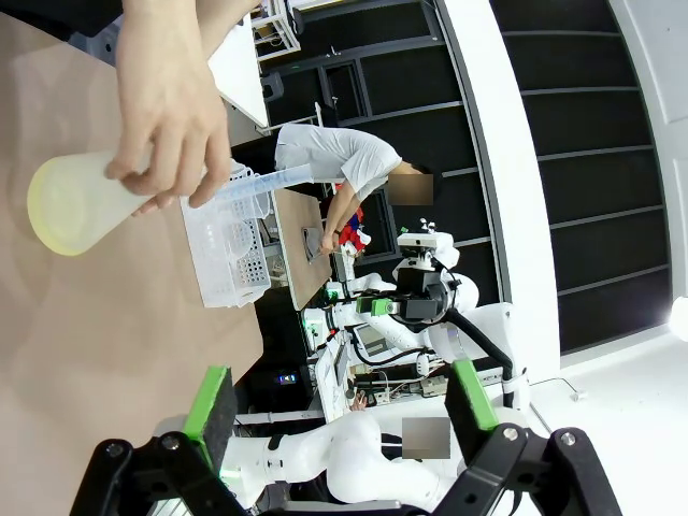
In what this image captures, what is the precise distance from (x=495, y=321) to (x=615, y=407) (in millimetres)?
3905

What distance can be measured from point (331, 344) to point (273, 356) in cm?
34.9

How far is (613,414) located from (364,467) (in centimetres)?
388.5

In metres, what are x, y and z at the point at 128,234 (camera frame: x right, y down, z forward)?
(-0.306, -0.044, 0.498)

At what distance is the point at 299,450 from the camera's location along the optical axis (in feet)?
2.470

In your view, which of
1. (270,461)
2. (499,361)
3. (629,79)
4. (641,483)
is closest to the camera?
(499,361)

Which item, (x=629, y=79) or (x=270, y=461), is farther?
(x=629, y=79)

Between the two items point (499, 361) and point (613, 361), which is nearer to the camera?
point (499, 361)

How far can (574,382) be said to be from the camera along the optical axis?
12.984ft

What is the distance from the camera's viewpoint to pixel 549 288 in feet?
13.804

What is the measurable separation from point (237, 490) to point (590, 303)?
476.1 cm

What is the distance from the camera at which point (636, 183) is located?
388.4 cm

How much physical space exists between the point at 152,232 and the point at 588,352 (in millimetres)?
5123

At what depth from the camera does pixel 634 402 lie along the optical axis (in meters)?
3.142

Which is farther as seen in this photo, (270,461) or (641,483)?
(641,483)

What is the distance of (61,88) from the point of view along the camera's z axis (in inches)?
14.36

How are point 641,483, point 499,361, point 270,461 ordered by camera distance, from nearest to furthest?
point 499,361 → point 270,461 → point 641,483

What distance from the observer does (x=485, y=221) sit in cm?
450.7

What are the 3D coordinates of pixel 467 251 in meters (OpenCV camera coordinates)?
(1.510, -0.179, 4.569)

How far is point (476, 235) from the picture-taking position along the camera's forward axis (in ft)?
14.882

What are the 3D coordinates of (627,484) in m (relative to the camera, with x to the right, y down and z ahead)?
(2.391, 1.837, 2.257)

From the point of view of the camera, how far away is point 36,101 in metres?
0.321
